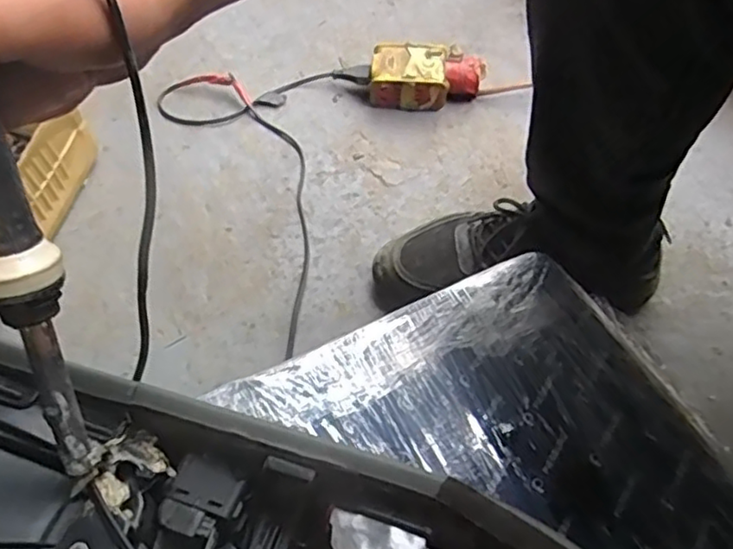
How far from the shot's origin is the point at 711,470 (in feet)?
1.188

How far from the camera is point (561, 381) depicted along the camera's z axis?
388mm

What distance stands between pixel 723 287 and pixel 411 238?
312mm

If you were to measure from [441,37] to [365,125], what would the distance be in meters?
0.187

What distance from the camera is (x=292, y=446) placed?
29.0 cm

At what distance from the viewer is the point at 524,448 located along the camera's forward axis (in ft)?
1.205

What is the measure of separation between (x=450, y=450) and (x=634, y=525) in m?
0.105

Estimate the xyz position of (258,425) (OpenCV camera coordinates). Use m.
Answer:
(-0.050, 0.069, 0.294)

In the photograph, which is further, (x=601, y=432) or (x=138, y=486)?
(x=601, y=432)

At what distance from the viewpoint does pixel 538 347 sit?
1.303 feet

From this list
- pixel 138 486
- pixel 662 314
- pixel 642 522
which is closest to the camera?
pixel 138 486

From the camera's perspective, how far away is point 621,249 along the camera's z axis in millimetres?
504

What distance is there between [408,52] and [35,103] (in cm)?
57.5

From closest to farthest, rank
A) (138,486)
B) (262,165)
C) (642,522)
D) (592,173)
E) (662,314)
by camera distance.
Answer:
1. (138,486)
2. (642,522)
3. (592,173)
4. (662,314)
5. (262,165)

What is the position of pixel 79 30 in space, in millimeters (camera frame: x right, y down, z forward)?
(-92, -78, 205)

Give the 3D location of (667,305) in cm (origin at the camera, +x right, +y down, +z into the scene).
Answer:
(29.0, 2.9, 61.8)

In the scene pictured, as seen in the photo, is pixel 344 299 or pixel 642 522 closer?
pixel 642 522

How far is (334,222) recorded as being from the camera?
2.171 ft

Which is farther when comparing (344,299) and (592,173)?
(344,299)

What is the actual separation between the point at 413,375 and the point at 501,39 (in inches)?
23.11

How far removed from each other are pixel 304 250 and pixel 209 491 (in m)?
0.365

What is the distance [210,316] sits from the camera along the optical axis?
1.961 feet

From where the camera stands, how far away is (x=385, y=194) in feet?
2.235
